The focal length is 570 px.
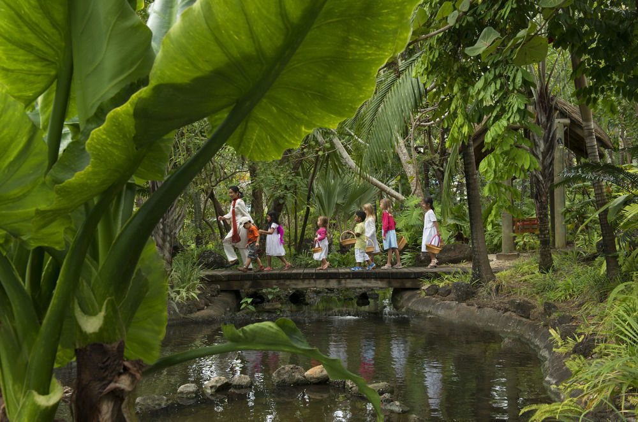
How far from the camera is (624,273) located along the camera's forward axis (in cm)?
690

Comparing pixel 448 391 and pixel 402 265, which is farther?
pixel 402 265

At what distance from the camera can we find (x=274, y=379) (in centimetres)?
576

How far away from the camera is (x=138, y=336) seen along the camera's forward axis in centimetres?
226

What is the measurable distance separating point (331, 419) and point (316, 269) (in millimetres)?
6949

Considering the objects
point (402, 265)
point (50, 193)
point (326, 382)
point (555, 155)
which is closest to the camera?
point (50, 193)

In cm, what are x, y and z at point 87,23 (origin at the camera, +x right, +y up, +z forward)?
(-71, 57, 173)

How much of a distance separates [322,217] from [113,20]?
9962 millimetres

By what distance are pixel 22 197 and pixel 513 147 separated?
487 centimetres

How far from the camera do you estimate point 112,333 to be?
1758 mm

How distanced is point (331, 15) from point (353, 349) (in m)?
6.22

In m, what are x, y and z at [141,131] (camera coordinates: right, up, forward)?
(-0.50, 0.22, 1.58)

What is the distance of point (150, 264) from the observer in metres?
2.15

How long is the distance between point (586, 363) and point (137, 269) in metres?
3.99

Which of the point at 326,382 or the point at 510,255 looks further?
the point at 510,255

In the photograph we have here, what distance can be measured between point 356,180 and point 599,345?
1094 centimetres

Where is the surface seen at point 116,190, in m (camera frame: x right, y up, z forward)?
(-0.62, 0.06, 1.73)

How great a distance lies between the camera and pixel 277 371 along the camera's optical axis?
5812mm

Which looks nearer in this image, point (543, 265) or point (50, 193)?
point (50, 193)

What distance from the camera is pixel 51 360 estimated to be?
1704mm

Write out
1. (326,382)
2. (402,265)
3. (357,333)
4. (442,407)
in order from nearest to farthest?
(442,407) → (326,382) → (357,333) → (402,265)

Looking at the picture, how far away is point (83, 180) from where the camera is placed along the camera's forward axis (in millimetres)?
1538

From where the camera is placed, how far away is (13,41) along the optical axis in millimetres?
1852
